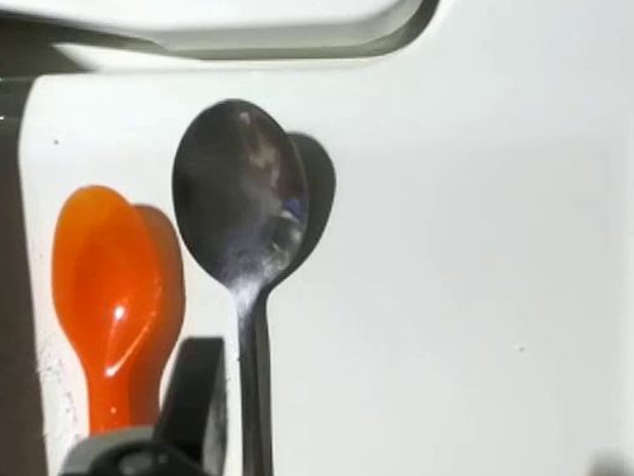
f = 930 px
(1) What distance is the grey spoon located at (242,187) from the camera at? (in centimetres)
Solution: Its depth is about 27.8 centimetres.
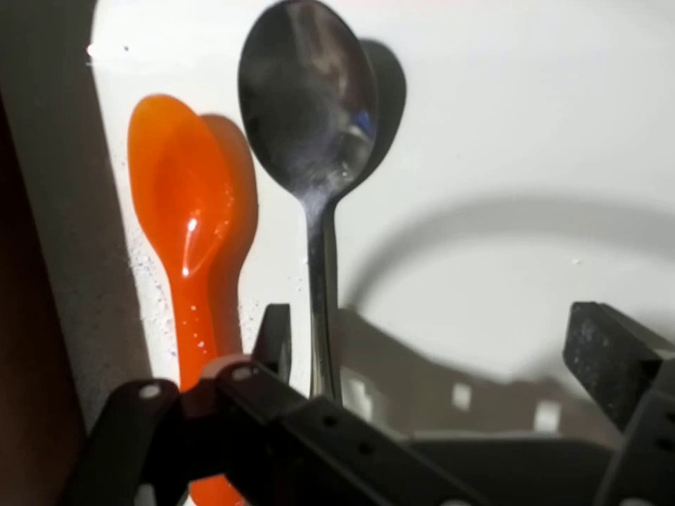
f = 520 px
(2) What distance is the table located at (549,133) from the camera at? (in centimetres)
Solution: Its depth is about 15.3 centimetres.
